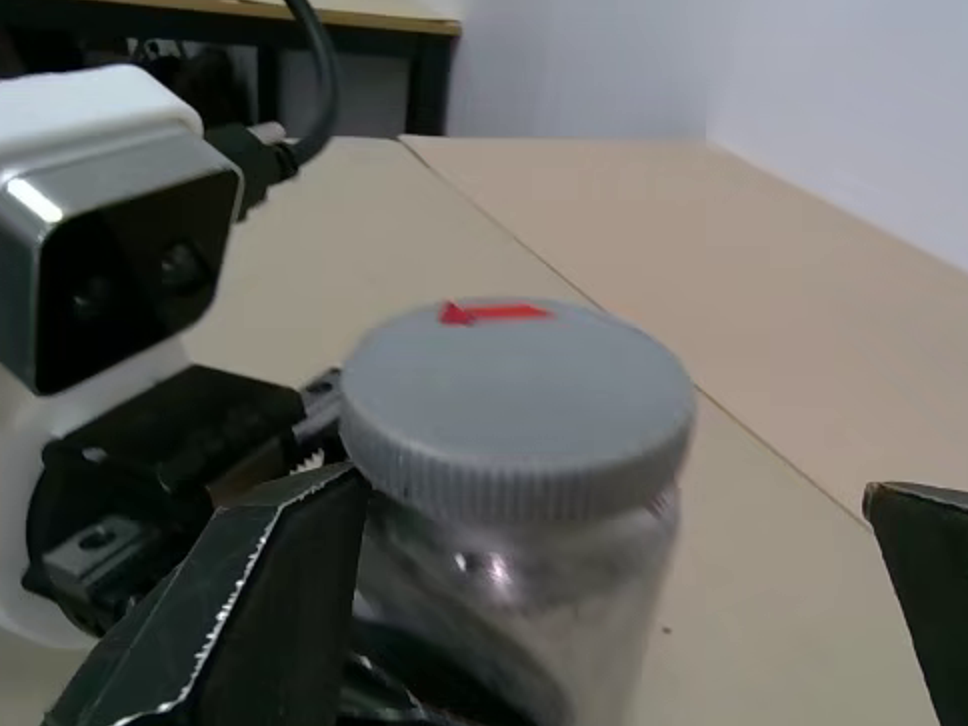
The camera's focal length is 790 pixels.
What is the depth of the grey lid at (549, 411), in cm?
10.2
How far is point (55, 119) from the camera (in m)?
0.120
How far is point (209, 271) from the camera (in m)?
0.150
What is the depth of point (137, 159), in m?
0.126
